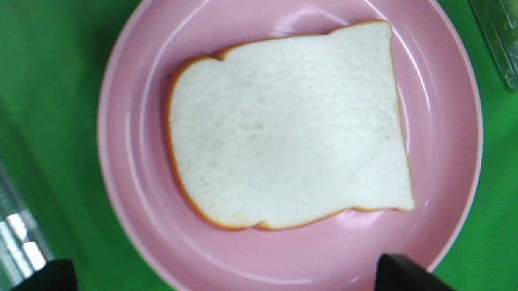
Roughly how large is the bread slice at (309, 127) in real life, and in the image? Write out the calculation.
Real span ≈ 12.9 cm
Edges: (170, 148), (399, 114)
Span in the image = sqrt((399 - 170)^2 + (148 - 114)^2) = 232 px
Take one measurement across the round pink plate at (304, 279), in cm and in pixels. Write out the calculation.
Real span ≈ 20.9 cm
Edges: (99, 134), (481, 134)
Span in the image = 481 - 99 = 382 px
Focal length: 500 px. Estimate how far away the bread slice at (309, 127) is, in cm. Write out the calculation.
Distance from the camera = focal length * real span / span in the image = 500 * 12.9 / 232 = 27.8 cm
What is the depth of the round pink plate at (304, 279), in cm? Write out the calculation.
Distance from the camera = focal length * real span / span in the image = 500 * 20.9 / 382 = 27.4 cm
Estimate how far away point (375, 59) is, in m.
0.277
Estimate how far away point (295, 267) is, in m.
0.287
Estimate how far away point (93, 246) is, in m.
0.266
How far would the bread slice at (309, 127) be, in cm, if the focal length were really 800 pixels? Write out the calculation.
Distance from the camera = focal length * real span / span in the image = 800 * 12.9 / 232 = 44.5 cm
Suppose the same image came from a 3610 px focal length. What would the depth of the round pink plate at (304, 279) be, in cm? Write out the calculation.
Distance from the camera = focal length * real span / span in the image = 3610 * 20.9 / 382 = 197.5 cm
